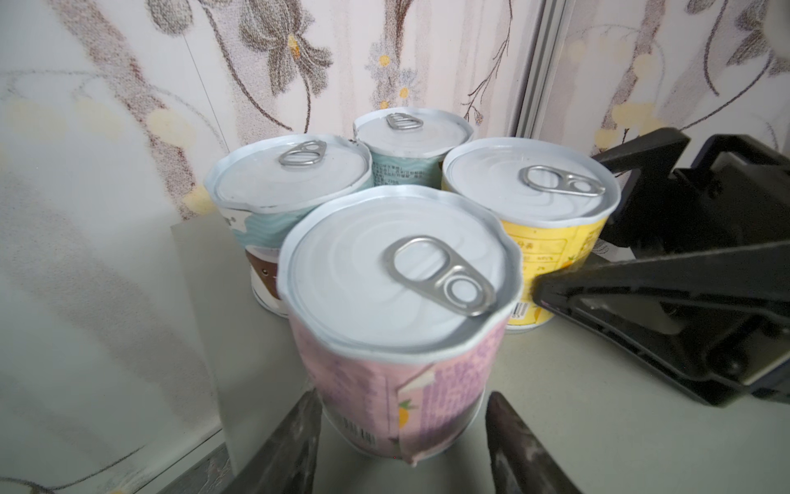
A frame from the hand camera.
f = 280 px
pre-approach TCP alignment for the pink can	left by 0 millimetres / up by 44 millimetres
